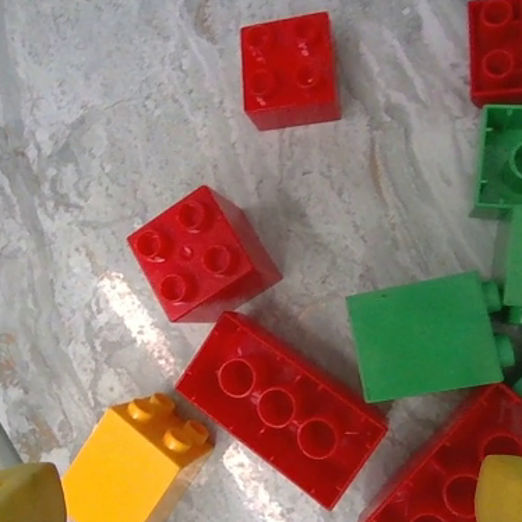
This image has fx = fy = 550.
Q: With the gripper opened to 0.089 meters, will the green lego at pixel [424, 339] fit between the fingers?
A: Yes.
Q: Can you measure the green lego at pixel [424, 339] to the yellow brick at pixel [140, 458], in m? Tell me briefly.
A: 0.096 meters
